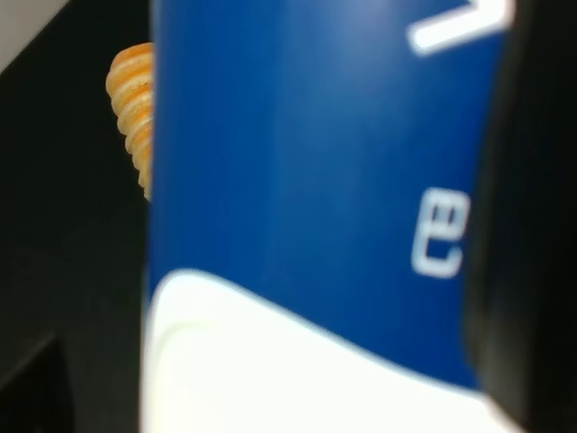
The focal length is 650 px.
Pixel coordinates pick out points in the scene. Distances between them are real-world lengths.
Judging from the image, how far is pixel (89,16) from pixel (128,183)? No need to be exact. Say it as you would aloud.
Answer: one hundred seventy-three millimetres
Which lies at a shorter distance from the camera: pixel (23,2) or pixel (112,269)?
Answer: pixel (112,269)
Given 740 millimetres, is pixel (136,296) nearer the camera than that? Yes or no?
Answer: yes
